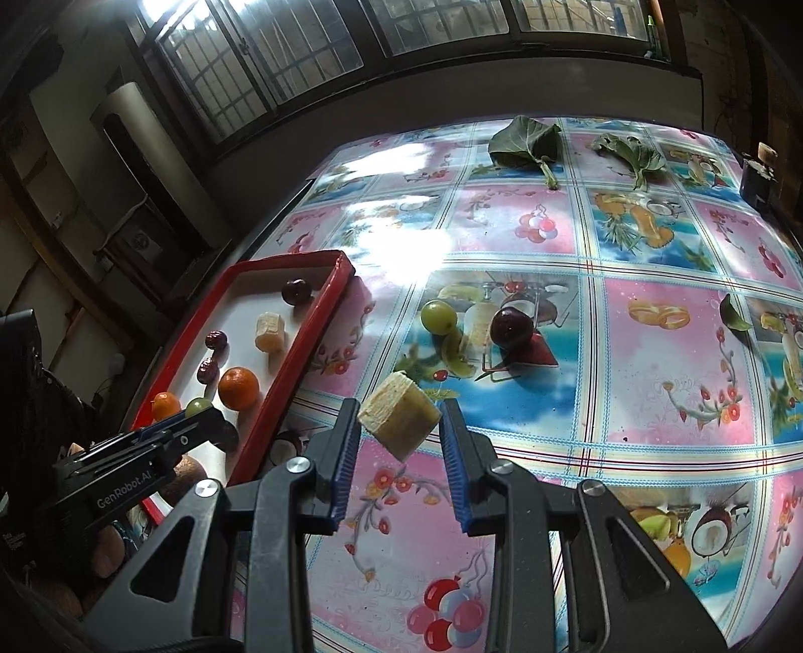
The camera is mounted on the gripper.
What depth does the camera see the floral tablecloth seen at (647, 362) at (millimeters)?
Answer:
148 mm
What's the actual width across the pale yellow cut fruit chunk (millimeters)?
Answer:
27 mm
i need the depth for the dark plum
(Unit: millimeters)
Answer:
177 mm
